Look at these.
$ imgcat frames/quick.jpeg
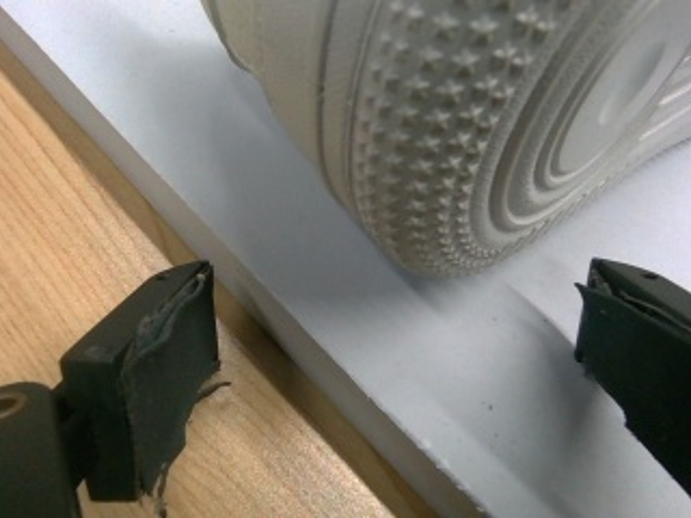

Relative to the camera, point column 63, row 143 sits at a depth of 13.1 centimetres.
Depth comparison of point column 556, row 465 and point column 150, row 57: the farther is point column 150, row 57.
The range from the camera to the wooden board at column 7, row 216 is 11.7 centimetres.
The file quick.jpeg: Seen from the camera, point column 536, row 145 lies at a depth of 6.4 centimetres.
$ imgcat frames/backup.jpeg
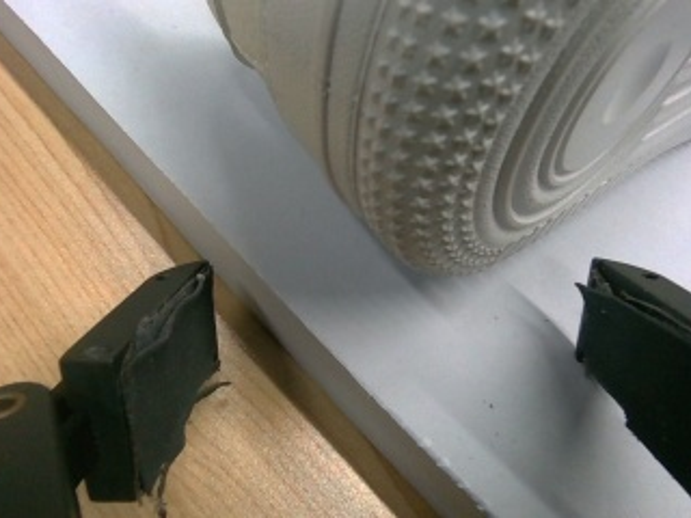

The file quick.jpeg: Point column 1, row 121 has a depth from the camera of 13.1 centimetres.
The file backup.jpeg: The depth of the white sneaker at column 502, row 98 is 5.1 centimetres.
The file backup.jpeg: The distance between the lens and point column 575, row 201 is 10.4 centimetres.
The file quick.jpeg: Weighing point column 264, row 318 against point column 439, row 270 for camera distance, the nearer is point column 439, row 270.
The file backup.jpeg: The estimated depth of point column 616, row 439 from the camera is 9.5 centimetres.
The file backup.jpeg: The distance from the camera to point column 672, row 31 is 6.6 centimetres.
